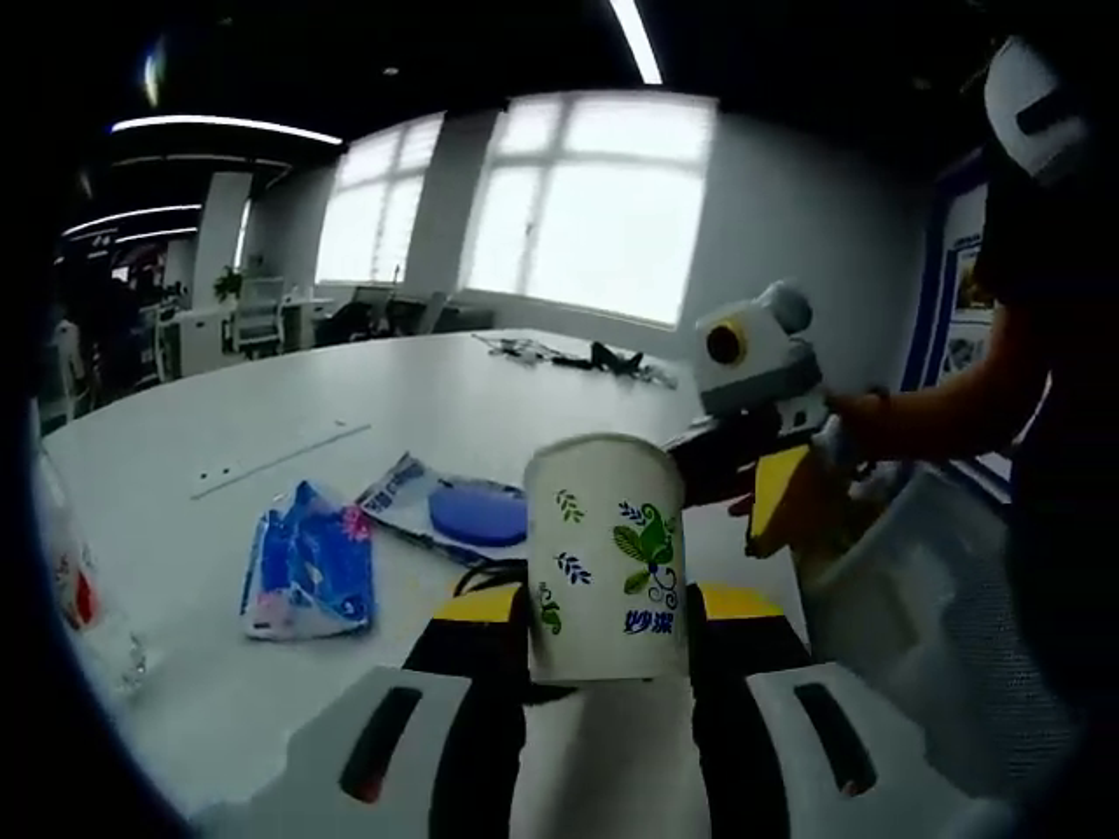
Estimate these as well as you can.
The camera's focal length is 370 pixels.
> If a cursor moved straight across the picture from right to left, would it pass the blue disc before the blue packet at [308, 575]? Format: JSON
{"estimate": "yes"}
> Camera's view: is leftward or rightward the way to push the blue disc so it ends up touching the blue packet at [308, 575]? Format: JSON
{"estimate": "leftward"}
> If the camera's far clipping plane were pulled steadily inward, which of the blue disc or the paper cup would get clipped first? Format: JSON
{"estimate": "the blue disc"}
> Does `assert z(the paper cup) >= z(the blue disc)` pass, with z the distance along the camera's optical axis? Format: JSON
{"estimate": "no"}
